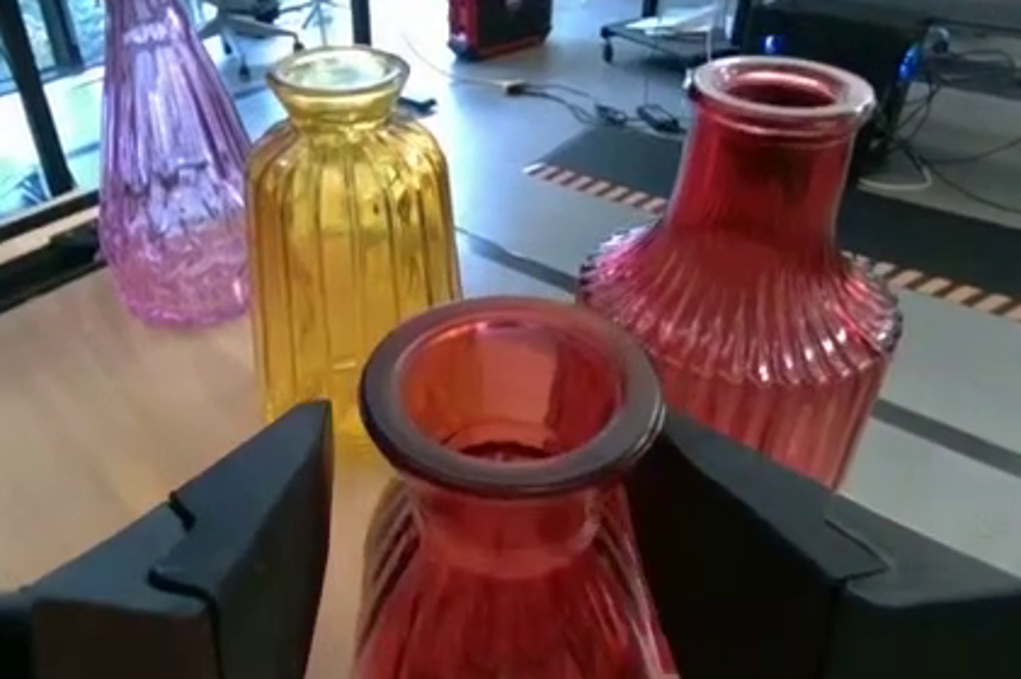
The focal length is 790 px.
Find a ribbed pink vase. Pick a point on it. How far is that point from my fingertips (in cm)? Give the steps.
Where the fingertips would meet: pixel (483, 432), depth ≈ 10.9 cm
Ribbed pink vase: pixel (173, 146), depth ≈ 27.0 cm
Forward = object depth − fingertip depth = 27.0 − 10.9 = 16.1 cm
Right of the fingertips ≈ -9.1 cm
Down from the fingertips ≈ -7.1 cm
Distance = √(forward² + right² + down²) = √(16.1² + (-9.1)² + (-7.1)²) = 19.8 cm
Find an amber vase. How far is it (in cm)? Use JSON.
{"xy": [350, 175], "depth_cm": 19.4}
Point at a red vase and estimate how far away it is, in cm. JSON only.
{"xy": [512, 391], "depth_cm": 10.6}
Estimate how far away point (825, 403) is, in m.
0.132
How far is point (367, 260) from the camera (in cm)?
20.0
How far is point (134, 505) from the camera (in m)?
0.225
